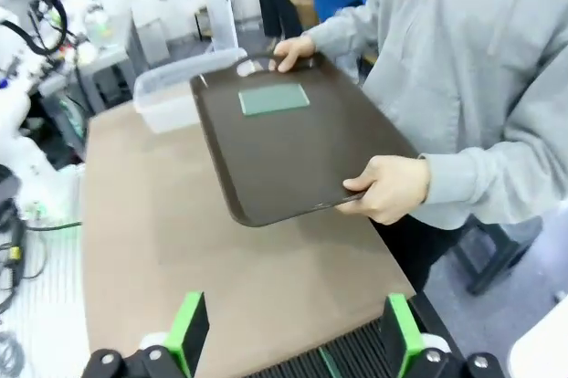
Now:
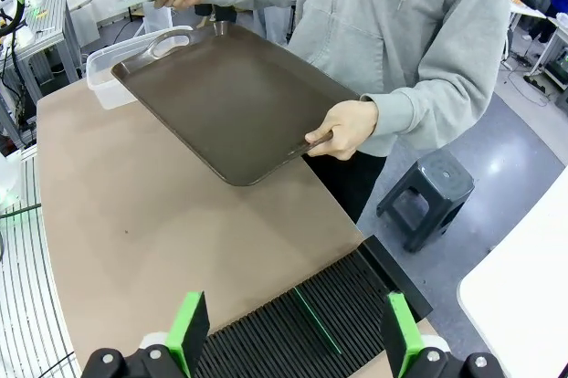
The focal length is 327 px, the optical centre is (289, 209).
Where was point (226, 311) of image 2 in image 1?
[248, 359]
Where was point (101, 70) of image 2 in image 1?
[151, 93]
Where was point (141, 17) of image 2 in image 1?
[209, 38]
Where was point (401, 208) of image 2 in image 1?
[468, 248]
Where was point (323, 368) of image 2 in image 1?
out of view
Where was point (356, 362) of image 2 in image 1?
out of view
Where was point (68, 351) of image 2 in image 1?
hidden
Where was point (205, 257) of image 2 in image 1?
[235, 299]
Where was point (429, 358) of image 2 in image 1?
on the gripper
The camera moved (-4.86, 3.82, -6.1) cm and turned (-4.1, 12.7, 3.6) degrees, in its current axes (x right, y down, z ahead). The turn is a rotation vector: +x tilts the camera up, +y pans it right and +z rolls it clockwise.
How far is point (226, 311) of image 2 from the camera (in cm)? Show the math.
Match in image 1: (248, 359)
Lens distortion: too large to triangulate
Depth ~ 53.9 cm
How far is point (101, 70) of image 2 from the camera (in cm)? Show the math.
Match in image 1: (151, 93)
Lens distortion: too large to triangulate
Depth ~ 80.3 cm
